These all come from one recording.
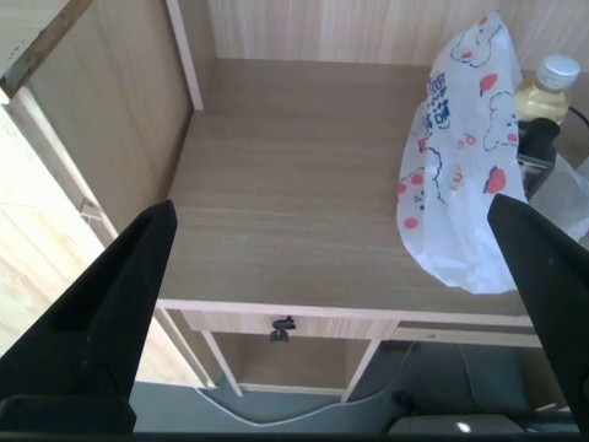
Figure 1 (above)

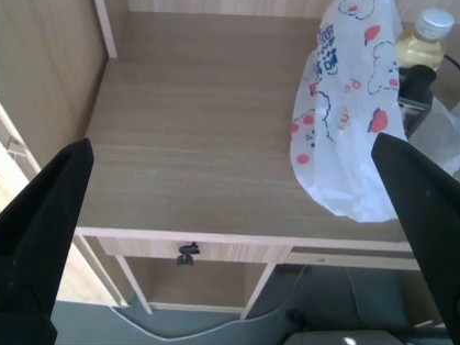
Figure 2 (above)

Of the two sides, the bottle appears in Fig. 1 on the right.
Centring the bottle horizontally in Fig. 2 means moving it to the left.
